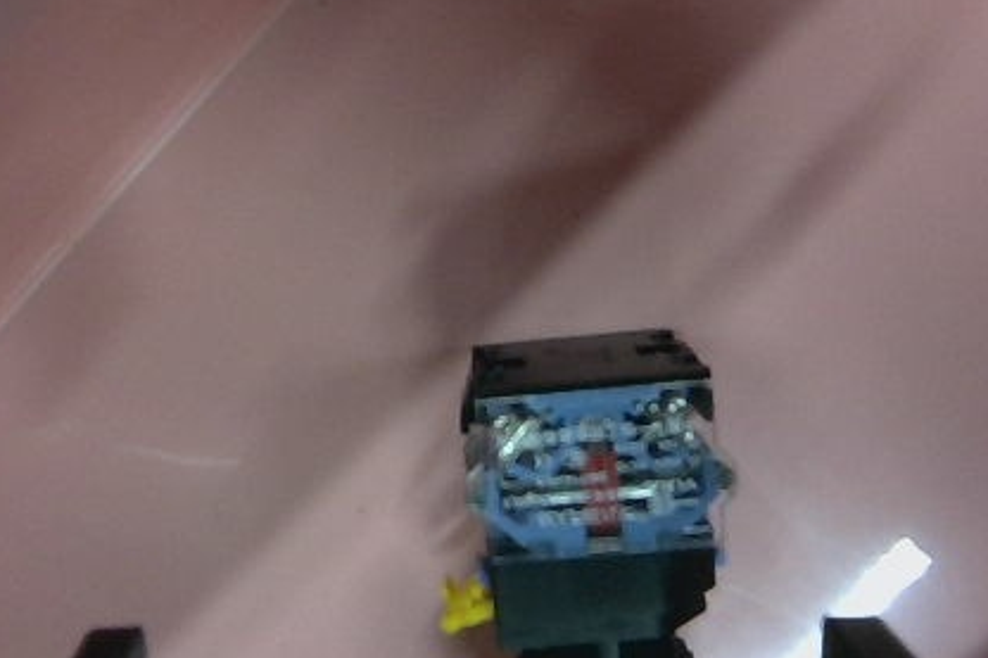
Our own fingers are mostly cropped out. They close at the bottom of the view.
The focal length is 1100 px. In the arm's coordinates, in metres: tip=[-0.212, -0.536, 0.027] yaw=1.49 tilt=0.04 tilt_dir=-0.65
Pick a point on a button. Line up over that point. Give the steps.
Button: pixel (592, 568)
Spot straight below the gripper: (473, 622)
Error right in the image: about 0.016 m
Error up in the image: about 0.014 m
Image right, in the arm's axes = (cos(yaw), sin(yaw)) = (cos(1.49), sin(1.49)) = (0.081, 0.997)
Image up, in the arm's axes = (-sin(yaw), cos(yaw)) = (-0.997, 0.081)
Move = error right * image right + error up * image up = 0.016 * (0.081, 0.997) + 0.014 * (-0.997, 0.081) = (-0.013, 0.017) m
Target = tip + move = (-0.212, -0.536) + (-0.013, 0.017) = (-0.225, -0.519) m
Length of the move = sqrt((-0.013)^2 + 0.017^2) = 0.021 m
Lined up before moving (within 0.02 m)? 0.021 >= 0.02, so no
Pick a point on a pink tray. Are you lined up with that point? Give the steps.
Pink tray: pixel (108, 34)
Spot straight below the gripper: (473, 622)
Error right in the image: about -0.040 m
Error up in the image: about 0.087 m
Image right, in the arm's axes = (cos(yaw), sin(yaw)) = (cos(1.49), sin(1.49)) = (0.081, 0.997)
Image up, in the arm's axes = (-sin(yaw), cos(yaw)) = (-0.997, 0.081)
Move = error right * image right + error up * image up = -0.040 * (0.081, 0.997) + 0.087 * (-0.997, 0.081) = (-0.090, -0.033) m
Target = tip + move = (-0.212, -0.536) + (-0.090, -0.033) = (-0.302, -0.569) m
Length of the move = sqrt((-0.090)^2 + (-0.033)^2) = 0.096 m
Lined up (within 0.02 m)? 0.096 >= 0.02, so no
